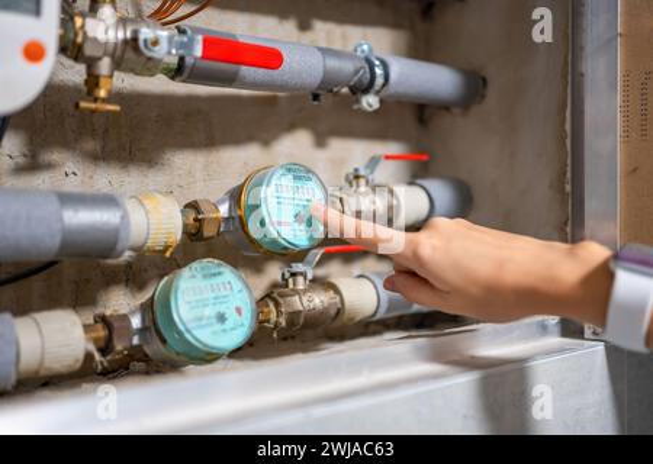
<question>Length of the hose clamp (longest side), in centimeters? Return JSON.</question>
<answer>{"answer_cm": 5.7}</answer>
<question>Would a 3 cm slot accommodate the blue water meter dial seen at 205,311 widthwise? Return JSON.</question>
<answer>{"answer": false}</answer>
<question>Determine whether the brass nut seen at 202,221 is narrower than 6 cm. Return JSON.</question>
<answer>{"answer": true}</answer>
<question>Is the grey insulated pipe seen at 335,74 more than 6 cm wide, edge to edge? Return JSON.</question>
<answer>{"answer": false}</answer>
